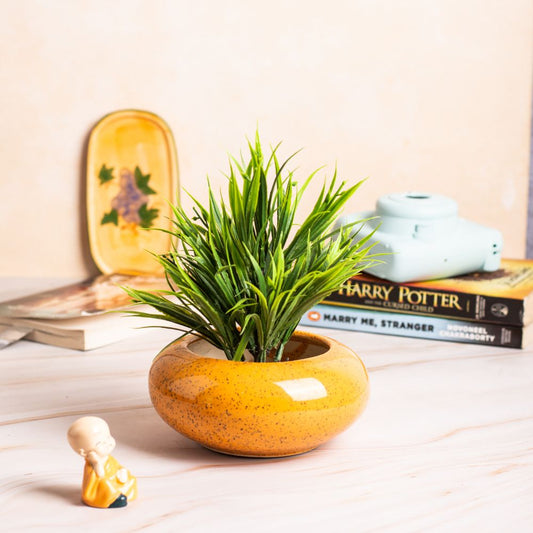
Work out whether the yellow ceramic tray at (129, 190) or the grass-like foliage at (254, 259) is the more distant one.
the yellow ceramic tray
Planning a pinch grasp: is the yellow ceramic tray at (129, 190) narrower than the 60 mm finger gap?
no
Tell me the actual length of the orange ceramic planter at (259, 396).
around 146 mm
